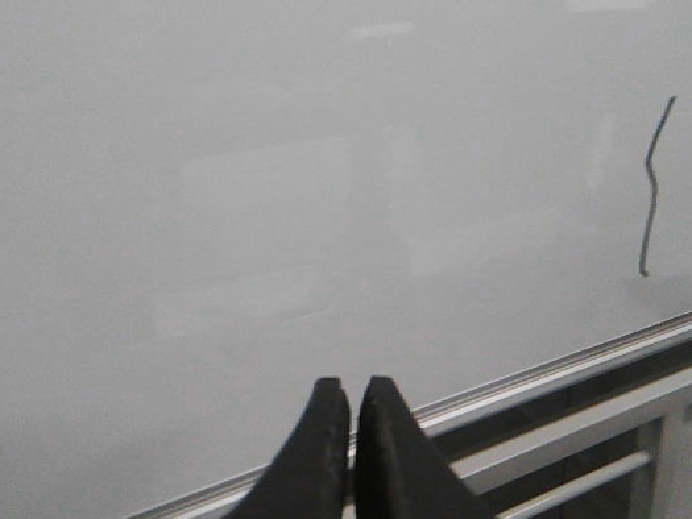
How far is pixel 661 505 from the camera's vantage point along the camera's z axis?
1.605 ft

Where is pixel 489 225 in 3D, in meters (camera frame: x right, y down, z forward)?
(0.073, -0.017, 0.327)

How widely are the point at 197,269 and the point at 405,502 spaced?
8.36 inches

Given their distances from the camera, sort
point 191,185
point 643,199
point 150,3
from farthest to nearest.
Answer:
point 643,199
point 191,185
point 150,3

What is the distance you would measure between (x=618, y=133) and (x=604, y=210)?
0.138 feet

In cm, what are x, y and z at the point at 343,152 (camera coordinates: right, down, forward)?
(-0.1, -4.7, 28.1)

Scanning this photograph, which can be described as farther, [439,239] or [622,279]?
[622,279]

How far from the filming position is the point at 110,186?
0.250 meters

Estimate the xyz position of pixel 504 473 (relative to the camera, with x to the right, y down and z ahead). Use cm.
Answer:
(9.5, 12.9, 39.6)

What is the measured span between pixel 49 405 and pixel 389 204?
0.550ft

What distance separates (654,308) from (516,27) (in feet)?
0.686

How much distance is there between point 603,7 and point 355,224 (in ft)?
0.519

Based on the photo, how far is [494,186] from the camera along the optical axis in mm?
319

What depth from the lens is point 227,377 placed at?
11.87 inches

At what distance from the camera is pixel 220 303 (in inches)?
11.26

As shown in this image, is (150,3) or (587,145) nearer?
(150,3)

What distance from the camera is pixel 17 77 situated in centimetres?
22.6

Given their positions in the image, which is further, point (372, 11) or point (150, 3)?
point (372, 11)

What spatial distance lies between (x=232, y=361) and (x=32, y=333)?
83 millimetres

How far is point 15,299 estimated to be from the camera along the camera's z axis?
0.829 ft

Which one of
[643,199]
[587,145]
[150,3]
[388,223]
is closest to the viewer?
[150,3]

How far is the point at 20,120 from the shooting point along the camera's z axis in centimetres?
23.1

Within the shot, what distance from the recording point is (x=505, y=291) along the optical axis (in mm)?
348
